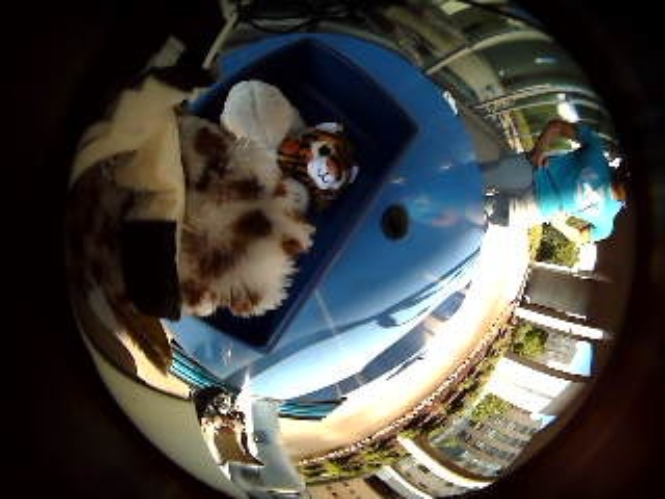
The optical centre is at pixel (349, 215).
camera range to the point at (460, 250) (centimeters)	46.0
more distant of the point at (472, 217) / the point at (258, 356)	point at (472, 217)
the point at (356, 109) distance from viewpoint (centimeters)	23.0
